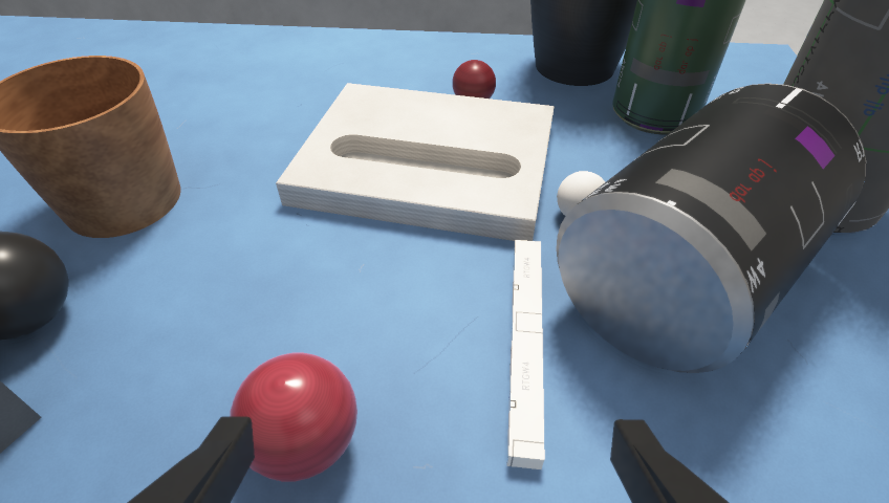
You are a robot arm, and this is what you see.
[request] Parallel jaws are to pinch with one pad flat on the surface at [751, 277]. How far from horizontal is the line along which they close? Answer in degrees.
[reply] 42°.
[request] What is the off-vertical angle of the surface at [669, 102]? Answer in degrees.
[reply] 0°.
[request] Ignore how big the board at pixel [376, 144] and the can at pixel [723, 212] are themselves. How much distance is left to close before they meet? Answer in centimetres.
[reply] 2.9cm.
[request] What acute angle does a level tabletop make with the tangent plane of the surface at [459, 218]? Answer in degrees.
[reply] 90°.
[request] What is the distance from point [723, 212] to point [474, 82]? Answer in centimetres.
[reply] 19.7cm.
